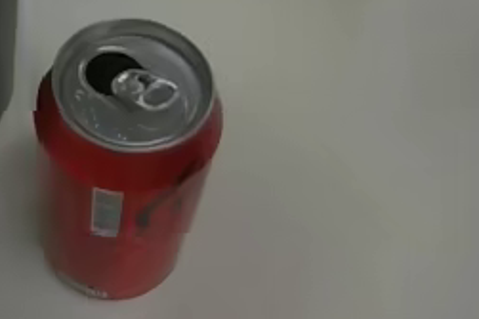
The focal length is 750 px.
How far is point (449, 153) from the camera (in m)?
0.40
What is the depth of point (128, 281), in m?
0.32
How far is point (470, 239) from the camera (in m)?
0.38
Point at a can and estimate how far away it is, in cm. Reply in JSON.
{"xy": [126, 138], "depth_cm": 23.9}
